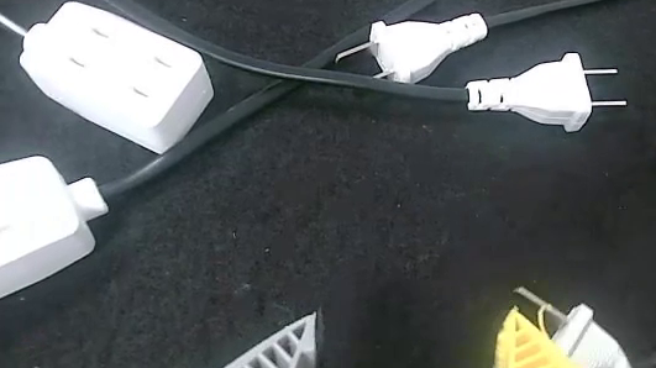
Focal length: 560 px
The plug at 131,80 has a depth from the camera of 16 cm.
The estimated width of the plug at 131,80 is 3 cm.
